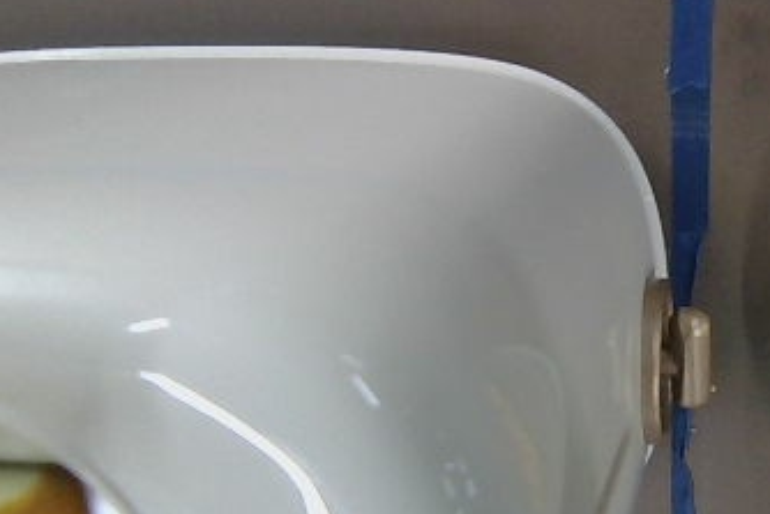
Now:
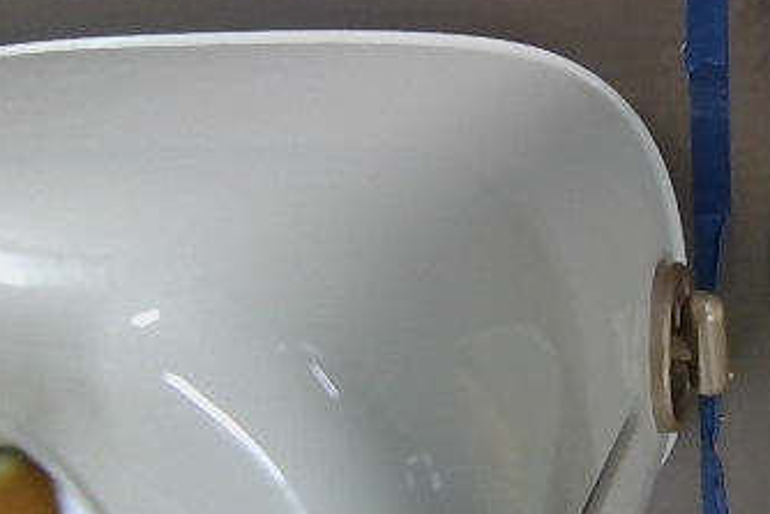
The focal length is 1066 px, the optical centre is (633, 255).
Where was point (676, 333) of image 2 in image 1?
[664, 348]
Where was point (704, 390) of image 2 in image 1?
[686, 403]
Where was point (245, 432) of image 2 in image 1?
[291, 449]
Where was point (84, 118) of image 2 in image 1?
[93, 134]
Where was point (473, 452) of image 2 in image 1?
[503, 467]
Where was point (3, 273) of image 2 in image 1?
[45, 292]
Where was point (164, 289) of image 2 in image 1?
[211, 310]
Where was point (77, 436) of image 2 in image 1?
[120, 454]
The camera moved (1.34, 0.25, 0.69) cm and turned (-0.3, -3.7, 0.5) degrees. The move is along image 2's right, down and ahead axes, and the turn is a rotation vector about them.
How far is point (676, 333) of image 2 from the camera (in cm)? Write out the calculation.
In image 1: (664, 348)
Lens distortion: small
With the camera's turn undone = (664, 348) rotated by (0.3, 3.7, -0.5) degrees = (734, 342)
Parallax in x = 734 - 676 = 58 px
Pixels from centre = 734 - 633 = 101 px
Depth = (focal length · move right - pixels from centre · move ahead) / parallax = (1066 · 1.34 - 101 · 0.69) / 58 = (1428.44 - 69.69) / 58 = 1358.75 / 58 = 23.4 cm
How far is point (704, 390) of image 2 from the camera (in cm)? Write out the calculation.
In image 1: (686, 403)
Lens distortion: small
With the camera's turn undone = (686, 403) rotated by (0.3, 3.7, -0.5) degrees = (757, 397)
Parallax in x = 757 - 704 = 53 px
Pixels from centre = 757 - 633 = 124 px
Depth = (focal length · move right - pixels from centre · move ahead) / parallax = (1066 · 1.34 - 124 · 0.69) / 53 = (1428.44 - 85.56) / 53 = 1342.88 / 53 = 25.3 cm
